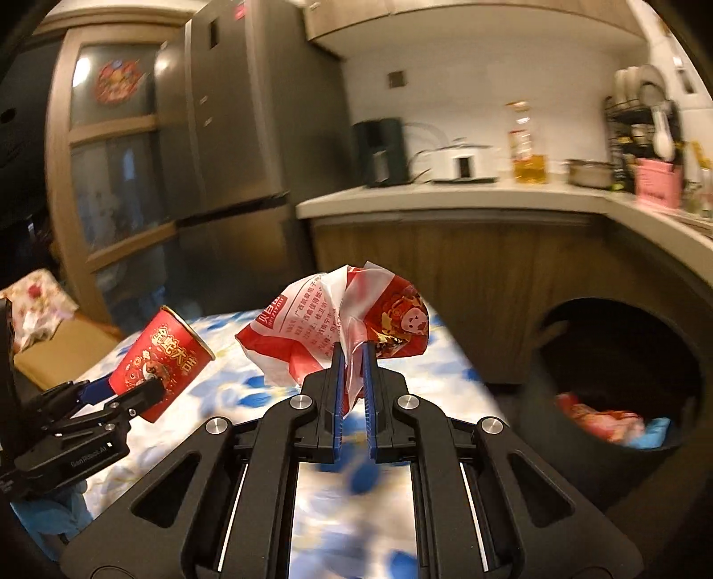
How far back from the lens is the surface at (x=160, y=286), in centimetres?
114.2
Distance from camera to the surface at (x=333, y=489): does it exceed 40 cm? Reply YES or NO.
NO
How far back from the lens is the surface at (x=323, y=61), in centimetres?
93.1
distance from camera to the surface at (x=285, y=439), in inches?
2.5
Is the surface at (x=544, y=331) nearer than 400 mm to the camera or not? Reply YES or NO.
YES
